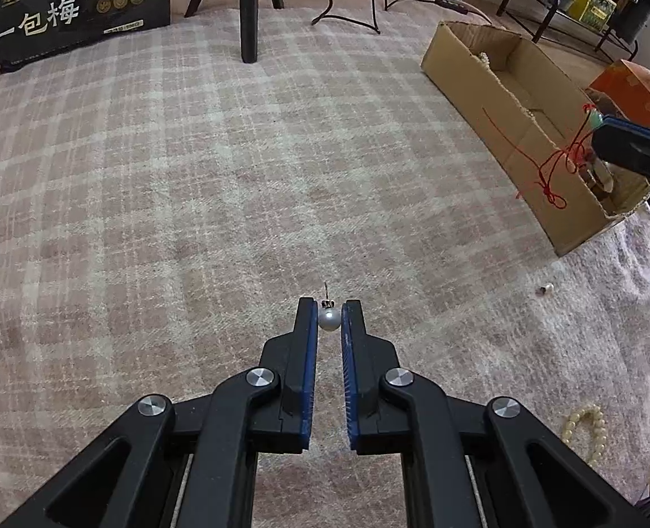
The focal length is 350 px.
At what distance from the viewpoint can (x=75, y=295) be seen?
0.167 meters

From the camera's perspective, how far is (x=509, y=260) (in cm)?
23.9

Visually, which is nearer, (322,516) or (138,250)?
(322,516)

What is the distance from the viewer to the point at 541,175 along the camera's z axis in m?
0.244

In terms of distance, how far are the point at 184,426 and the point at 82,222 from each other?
18.1cm

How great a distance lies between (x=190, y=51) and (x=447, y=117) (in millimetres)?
264

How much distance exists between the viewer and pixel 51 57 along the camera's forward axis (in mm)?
244

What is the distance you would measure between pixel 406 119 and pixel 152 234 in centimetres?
22.7

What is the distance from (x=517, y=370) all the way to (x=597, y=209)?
5.32 inches

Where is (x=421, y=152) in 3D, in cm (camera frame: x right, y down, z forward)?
(7.9, -9.0, 26.7)

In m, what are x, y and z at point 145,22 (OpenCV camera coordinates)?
(-0.201, -0.258, 0.277)

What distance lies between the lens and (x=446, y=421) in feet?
0.223

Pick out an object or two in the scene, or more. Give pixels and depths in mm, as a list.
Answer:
- pearl earring (328, 318): 125 mm

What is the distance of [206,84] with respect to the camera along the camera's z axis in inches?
10.22

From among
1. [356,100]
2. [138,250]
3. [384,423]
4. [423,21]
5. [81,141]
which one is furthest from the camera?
[423,21]

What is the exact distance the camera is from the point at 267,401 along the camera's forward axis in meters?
0.080

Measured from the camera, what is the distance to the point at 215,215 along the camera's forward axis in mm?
210

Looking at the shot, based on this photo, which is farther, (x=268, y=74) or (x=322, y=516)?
(x=268, y=74)
